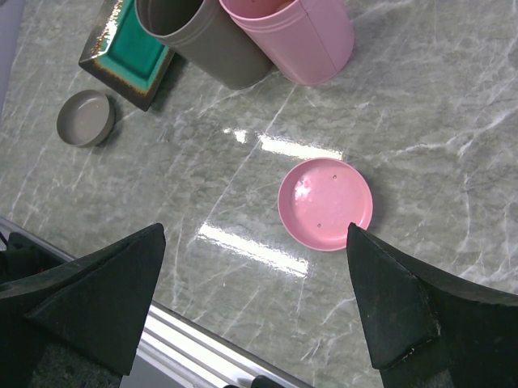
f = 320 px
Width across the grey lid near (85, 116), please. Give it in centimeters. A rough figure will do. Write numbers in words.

Eleven centimetres.

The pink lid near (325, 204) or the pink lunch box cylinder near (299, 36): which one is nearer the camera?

The pink lunch box cylinder.

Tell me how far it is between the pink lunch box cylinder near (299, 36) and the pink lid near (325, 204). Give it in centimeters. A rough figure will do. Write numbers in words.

Nineteen centimetres.

